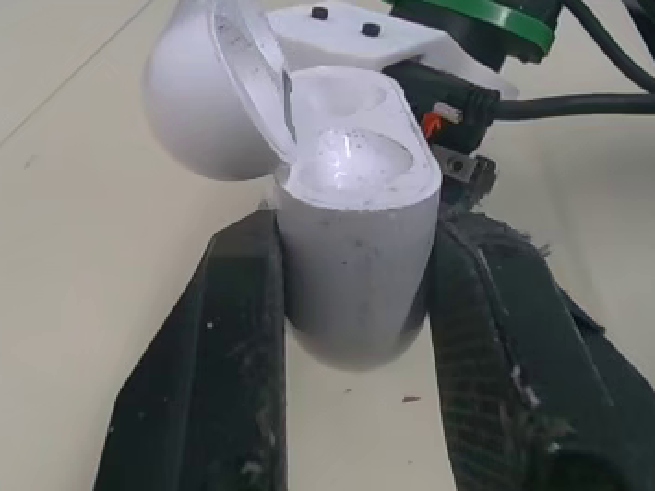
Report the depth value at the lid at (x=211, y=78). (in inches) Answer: About 3.4 in.
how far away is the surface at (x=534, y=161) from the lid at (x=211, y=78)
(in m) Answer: About 0.299 m.
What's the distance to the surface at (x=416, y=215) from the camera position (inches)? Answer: About 3.3 in.
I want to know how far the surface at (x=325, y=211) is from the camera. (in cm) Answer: About 8.1 cm.
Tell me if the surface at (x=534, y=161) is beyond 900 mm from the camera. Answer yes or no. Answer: No.
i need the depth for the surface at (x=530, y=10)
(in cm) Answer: About 25.6 cm.
